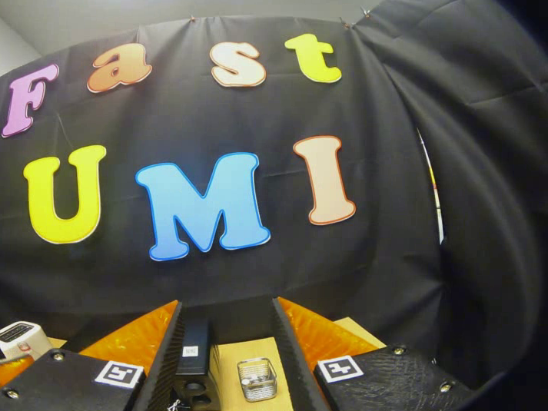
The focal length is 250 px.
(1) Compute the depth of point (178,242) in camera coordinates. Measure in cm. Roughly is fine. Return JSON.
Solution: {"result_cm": 64}
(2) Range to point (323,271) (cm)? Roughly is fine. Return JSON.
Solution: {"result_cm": 76}
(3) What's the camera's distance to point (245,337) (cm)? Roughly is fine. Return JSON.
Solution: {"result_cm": 67}
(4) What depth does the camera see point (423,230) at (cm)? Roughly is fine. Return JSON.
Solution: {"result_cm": 83}
